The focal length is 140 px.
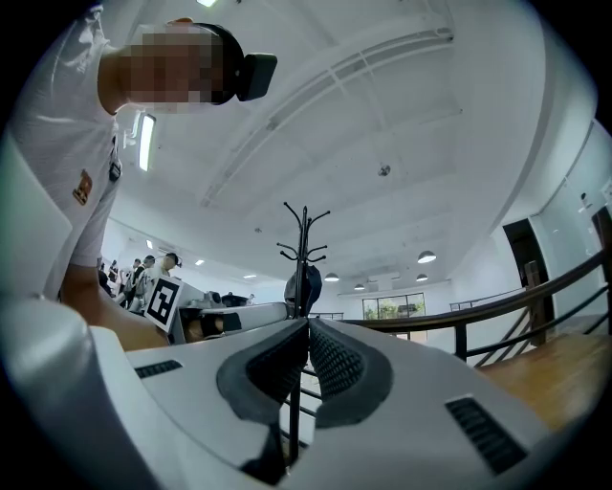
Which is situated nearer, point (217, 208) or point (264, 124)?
point (264, 124)

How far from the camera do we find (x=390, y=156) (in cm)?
237.8

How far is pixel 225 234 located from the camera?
4.619 metres

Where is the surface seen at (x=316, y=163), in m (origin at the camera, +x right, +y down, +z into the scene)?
(0.195, -1.692, 2.698)

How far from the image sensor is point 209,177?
8.799ft

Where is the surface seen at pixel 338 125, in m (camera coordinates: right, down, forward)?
(0.524, -2.062, 2.024)

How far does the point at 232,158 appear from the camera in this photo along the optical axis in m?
2.347

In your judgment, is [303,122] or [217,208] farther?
[217,208]

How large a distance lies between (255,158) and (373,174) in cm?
250.0

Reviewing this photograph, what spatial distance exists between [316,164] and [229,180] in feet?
6.267

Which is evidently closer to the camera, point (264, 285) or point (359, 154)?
point (359, 154)

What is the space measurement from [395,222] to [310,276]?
14.053 ft

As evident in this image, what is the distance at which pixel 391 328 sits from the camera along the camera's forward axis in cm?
70.2

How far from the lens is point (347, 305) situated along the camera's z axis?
7467 millimetres

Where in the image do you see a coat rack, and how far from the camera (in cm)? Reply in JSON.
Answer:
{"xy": [304, 250], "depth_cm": 88.7}

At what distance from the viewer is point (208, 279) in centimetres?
657.2

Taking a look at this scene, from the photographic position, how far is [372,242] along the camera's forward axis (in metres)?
4.831

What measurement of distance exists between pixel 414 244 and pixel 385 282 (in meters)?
2.665
